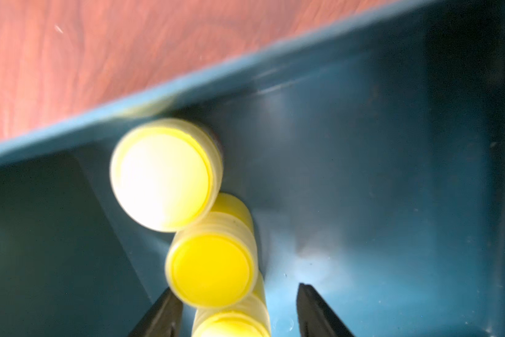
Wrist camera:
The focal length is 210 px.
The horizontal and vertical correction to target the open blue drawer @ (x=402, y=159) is 7.8 cm right and 5.2 cm up.
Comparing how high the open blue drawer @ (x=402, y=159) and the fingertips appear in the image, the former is higher.
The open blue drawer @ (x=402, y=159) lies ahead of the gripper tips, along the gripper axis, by 3.2 cm.
